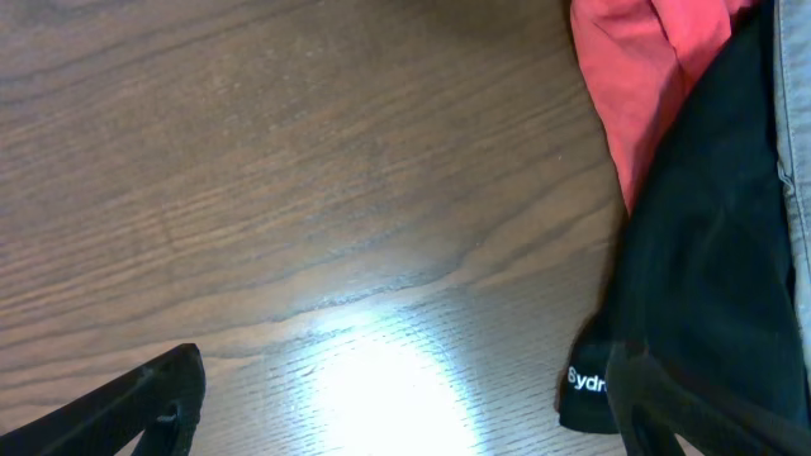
The red-orange cloth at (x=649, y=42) right of the gripper? (yes/no)
yes
The white logo right of the gripper? (yes/no)
yes
The black garment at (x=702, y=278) right of the gripper? (yes/no)
yes
Measured only along the gripper's pointing direction, how far away from the fingertips is the red-orange cloth in cm?
17.3
Check the wrist cam and decide if the hand goes up or down to aim at the white logo.
down
